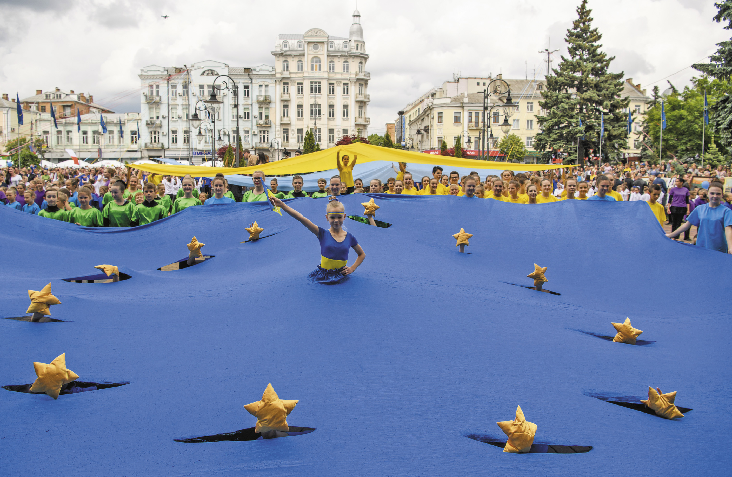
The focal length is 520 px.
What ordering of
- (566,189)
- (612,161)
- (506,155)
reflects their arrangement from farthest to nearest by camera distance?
(506,155)
(612,161)
(566,189)

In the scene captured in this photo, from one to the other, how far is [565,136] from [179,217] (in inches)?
1328

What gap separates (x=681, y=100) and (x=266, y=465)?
49.4 metres

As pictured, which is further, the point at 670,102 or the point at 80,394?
the point at 670,102

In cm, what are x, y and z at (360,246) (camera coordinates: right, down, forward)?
(-5, 8, 521)

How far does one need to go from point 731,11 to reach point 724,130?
191 inches

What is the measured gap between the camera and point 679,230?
6.30 metres

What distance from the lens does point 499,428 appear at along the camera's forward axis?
2.69m

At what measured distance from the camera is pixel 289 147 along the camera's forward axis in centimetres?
6488

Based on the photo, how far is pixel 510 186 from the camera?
8172 millimetres

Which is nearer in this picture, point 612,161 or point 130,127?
point 612,161

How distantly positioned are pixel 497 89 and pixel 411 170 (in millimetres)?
3998

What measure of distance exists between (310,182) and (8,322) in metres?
10.8

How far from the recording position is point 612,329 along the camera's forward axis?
14.4ft

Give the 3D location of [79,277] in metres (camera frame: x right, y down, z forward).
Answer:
(-3.17, 0.43, 5.71)

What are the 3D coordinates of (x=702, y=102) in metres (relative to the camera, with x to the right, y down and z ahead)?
(25.53, -10.30, 39.06)

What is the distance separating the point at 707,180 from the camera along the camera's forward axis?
1434cm

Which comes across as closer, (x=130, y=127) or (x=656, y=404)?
(x=656, y=404)

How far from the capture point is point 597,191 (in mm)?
7129

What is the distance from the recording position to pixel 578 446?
2582 millimetres

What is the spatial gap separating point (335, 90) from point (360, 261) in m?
63.2

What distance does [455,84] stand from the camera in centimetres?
7500

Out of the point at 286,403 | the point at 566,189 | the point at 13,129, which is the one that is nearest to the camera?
the point at 286,403
